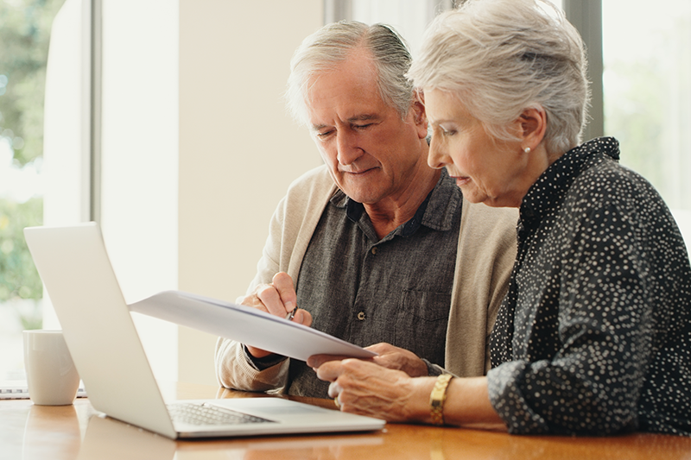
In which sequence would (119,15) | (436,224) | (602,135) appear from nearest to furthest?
(436,224) < (602,135) < (119,15)

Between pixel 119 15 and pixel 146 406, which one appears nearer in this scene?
pixel 146 406

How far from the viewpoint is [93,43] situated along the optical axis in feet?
11.4

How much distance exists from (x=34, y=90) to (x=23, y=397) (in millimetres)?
2450

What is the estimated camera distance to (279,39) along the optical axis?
9.23 feet

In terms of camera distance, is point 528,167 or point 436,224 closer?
point 528,167

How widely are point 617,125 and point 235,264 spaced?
145 centimetres

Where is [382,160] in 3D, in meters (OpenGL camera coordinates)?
(0.09, 0.16, -1.67)

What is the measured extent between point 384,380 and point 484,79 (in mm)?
491

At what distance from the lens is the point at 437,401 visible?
1.00m

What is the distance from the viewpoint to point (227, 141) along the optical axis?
273cm

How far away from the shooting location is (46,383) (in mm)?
1269

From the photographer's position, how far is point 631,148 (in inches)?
88.3

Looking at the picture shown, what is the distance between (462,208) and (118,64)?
2.18 m

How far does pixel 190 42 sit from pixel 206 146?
0.39 m

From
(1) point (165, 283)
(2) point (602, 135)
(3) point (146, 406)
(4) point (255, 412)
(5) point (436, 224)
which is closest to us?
(3) point (146, 406)

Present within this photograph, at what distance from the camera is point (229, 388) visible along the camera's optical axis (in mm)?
1590

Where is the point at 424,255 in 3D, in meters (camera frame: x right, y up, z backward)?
(0.18, -0.06, -1.66)

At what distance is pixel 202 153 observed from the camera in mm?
2676

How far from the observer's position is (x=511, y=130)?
45.1 inches

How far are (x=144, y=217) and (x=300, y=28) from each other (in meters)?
0.99

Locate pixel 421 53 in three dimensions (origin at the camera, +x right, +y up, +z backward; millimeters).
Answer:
(128, 299, -1201)
